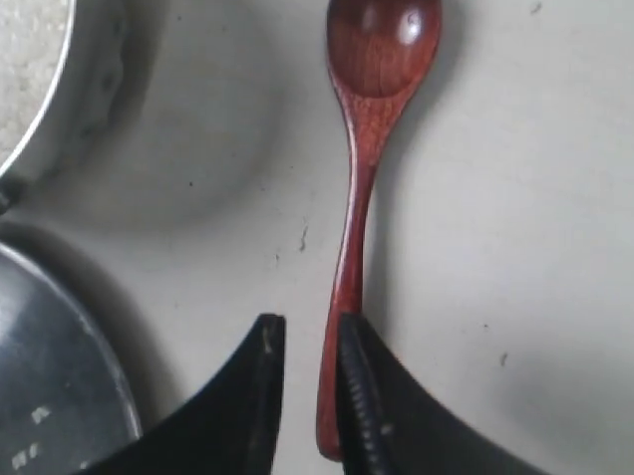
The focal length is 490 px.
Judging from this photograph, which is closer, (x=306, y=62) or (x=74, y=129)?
(x=74, y=129)

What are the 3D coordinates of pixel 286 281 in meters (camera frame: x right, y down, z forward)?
(-0.012, 0.017, 0.187)

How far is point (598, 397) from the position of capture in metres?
0.171

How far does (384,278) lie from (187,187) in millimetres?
83

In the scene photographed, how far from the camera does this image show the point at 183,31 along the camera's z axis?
18.9 cm

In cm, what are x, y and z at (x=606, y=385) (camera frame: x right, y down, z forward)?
(9.8, 5.0, 17.1)

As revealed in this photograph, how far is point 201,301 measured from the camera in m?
0.192

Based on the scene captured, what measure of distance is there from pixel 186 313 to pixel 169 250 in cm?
2.5

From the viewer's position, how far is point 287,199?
0.609 ft

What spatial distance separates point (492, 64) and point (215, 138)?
105 mm

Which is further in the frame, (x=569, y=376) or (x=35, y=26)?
(x=569, y=376)

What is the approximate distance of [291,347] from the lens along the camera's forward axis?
7.37 inches

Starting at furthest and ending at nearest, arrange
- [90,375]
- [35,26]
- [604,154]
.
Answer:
[90,375]
[604,154]
[35,26]

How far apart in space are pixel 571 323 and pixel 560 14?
107 millimetres

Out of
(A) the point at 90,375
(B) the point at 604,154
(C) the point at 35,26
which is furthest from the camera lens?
(A) the point at 90,375

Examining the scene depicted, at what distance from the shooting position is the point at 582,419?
0.566 ft

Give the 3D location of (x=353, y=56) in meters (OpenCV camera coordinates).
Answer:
(0.012, -0.062, 0.167)

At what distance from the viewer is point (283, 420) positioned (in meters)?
0.189

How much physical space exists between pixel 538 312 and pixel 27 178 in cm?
17.0

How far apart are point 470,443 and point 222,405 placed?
36 millimetres

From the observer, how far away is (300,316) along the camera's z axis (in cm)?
18.6

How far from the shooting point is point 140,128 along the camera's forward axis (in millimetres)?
194

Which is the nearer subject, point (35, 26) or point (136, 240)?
point (35, 26)
